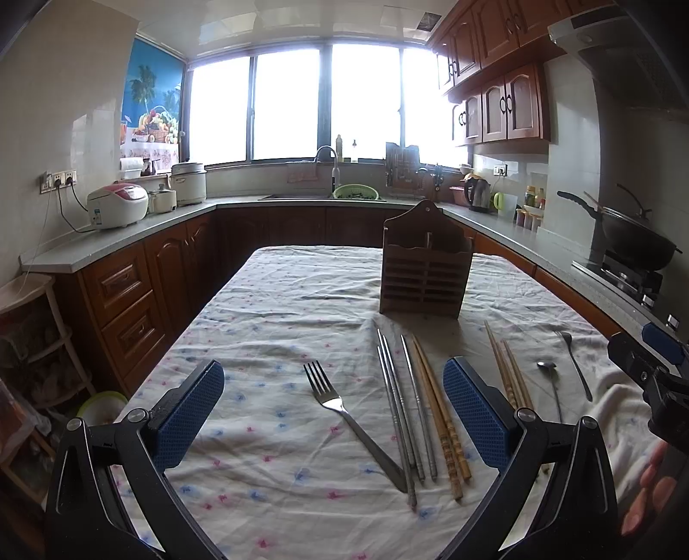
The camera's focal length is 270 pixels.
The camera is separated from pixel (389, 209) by 1.51 m.
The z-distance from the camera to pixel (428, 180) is 1.77 m.
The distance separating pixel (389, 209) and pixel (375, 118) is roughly 1.07 m.
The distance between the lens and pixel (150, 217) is 1.18 m.
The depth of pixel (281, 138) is 2.05 m.
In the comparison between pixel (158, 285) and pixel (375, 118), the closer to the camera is pixel (158, 285).
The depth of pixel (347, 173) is 1.93 m.
